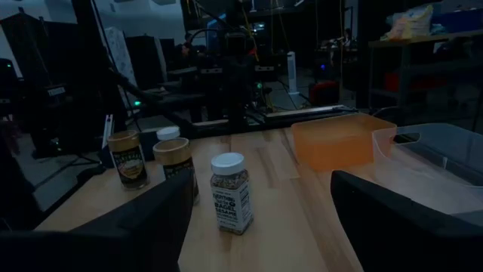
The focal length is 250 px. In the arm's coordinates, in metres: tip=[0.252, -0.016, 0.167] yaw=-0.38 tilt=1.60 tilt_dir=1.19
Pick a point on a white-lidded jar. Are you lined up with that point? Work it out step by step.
White-lidded jar: at (230, 189)
Where the gripper would land if lowered vertically: below the picture
Gap right in the picture ≈ -0.043 m
Gap up in the picture ≈ 0.184 m
Picture right, in the arm's axes = (cos(yaw), sin(yaw)) = (cos(-0.38), sin(-0.38)) = (0.929, -0.371)
Picture up, in the arm's axes = (-sin(yaw), cos(yaw)) = (0.371, 0.929)
Move = gap right * picture right + gap up * picture up = -0.043 * (0.929, -0.371) + 0.184 * (0.371, 0.929) = (0.028, 0.187) m
New position = tip + move = (0.252, -0.016) + (0.028, 0.187) = (0.280, 0.171) m
Distance to move = sqrt(0.028^2 + 0.187^2) = 0.189 m
Lined up (within 0.02 m)? 0.189 >= 0.02, so no
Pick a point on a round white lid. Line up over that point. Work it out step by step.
Round white lid: at (227, 162)
Where the gripper would land if lowered vertically: below the picture
Gap right in the picture ≈ -0.043 m
Gap up in the picture ≈ 0.197 m
Picture right, in the arm's axes = (cos(yaw), sin(yaw)) = (cos(-0.38), sin(-0.38)) = (0.929, -0.371)
Picture up, in the arm's axes = (-sin(yaw), cos(yaw)) = (0.371, 0.929)
Move = gap right * picture right + gap up * picture up = -0.043 * (0.929, -0.371) + 0.197 * (0.371, 0.929) = (0.033, 0.199) m
New position = tip + move = (0.252, -0.016) + (0.033, 0.199) = (0.285, 0.183) m
Distance to move = sqrt(0.033^2 + 0.199^2) = 0.202 m
Lined up before the move (within 0.02 m)? 0.202 >= 0.02, so no
